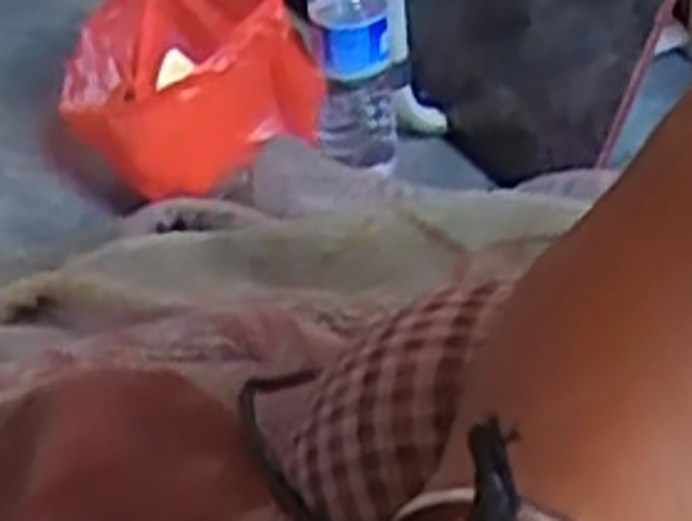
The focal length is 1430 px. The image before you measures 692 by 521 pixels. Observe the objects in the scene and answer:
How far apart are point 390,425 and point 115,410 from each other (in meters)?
0.27

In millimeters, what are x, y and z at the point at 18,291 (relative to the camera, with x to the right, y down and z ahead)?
(-189, 18, 824)

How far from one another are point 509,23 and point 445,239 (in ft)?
1.34

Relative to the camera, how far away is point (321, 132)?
48.02 inches

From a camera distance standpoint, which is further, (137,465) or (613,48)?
(613,48)

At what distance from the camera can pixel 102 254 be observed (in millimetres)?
938

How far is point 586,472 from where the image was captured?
26.5 cm

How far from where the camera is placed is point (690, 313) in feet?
1.05

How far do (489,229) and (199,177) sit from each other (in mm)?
336

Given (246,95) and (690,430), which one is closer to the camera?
(690,430)

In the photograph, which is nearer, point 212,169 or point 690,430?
point 690,430

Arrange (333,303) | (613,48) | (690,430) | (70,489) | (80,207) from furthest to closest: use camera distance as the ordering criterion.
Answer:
(80,207)
(613,48)
(333,303)
(70,489)
(690,430)

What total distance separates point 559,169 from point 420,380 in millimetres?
810

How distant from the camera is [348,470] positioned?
370mm

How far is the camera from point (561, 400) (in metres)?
0.29

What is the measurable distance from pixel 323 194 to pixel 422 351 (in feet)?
2.64

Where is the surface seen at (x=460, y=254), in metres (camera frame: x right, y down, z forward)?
(0.075, -0.004, 0.936)

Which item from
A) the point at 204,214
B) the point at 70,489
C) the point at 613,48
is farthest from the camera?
the point at 613,48

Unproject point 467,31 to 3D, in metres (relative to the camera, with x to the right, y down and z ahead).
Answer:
(0.113, -0.213, 1.333)

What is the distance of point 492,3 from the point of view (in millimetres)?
1322

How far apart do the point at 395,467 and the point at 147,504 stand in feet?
0.79

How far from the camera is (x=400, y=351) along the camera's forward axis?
37.6cm

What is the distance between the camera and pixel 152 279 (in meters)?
0.90
